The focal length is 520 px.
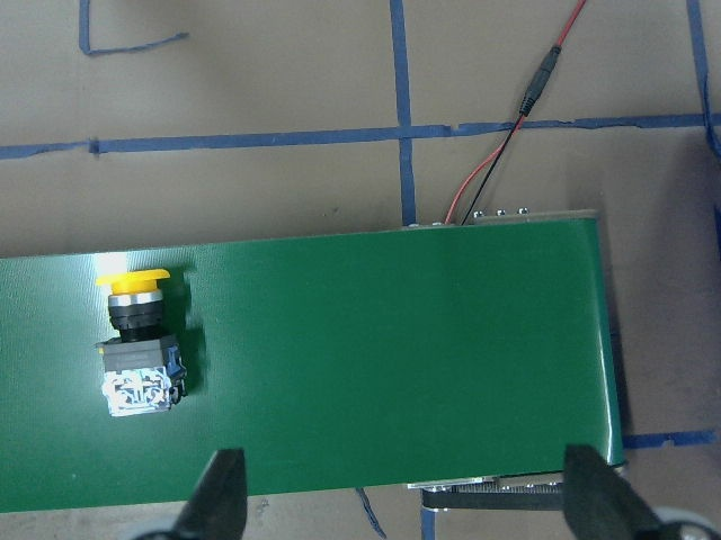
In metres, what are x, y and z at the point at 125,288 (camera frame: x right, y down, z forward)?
(-0.138, 0.011, 0.305)

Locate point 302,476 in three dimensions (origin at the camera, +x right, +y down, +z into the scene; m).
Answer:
(-0.035, 0.121, 0.306)

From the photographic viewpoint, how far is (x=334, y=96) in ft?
1.32

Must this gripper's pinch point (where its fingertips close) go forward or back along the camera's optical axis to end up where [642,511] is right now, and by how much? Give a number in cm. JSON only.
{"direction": "back", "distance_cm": 4.9}

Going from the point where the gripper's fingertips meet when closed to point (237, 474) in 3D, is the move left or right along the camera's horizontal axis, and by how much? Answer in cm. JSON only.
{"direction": "left", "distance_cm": 4.5}

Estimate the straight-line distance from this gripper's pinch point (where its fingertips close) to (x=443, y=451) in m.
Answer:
0.16

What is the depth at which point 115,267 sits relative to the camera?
0.32m

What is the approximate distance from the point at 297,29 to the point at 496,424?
0.32 m

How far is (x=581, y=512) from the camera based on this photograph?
13.3 cm

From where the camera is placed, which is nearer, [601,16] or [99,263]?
[99,263]

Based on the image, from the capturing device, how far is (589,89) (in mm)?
405

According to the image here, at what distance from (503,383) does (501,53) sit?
0.26 meters

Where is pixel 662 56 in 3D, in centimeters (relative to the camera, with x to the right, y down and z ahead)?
(23.5, -16.7, 40.8)

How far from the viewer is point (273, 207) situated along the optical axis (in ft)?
1.29

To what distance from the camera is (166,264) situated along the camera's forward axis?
31.9cm

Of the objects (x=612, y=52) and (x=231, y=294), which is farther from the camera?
(x=612, y=52)

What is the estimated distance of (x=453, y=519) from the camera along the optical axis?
0.38 metres

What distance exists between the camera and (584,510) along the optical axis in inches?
5.18

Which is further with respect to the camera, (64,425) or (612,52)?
(612,52)

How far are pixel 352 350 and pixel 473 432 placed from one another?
8.7 centimetres

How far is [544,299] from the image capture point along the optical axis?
12.66 inches

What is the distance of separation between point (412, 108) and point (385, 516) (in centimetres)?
30.3

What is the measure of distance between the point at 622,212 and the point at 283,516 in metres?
0.34

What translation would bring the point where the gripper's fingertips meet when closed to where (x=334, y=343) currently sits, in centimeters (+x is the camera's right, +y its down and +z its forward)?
(-2.9, -1.3, 15.7)

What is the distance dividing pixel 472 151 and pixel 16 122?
1.143 ft
